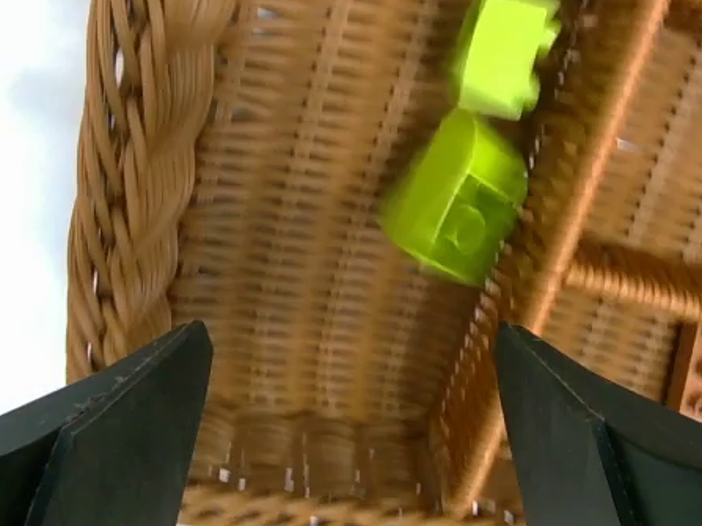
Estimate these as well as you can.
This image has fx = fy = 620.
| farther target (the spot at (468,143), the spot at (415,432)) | spot at (415,432) |
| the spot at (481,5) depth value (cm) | 17.5 |
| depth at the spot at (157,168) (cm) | 17.4 |
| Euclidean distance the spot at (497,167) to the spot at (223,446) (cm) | 13.0 |
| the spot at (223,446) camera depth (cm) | 21.2 |
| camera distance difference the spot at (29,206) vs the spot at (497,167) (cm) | 2.9 |
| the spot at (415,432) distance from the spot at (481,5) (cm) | 15.8 |
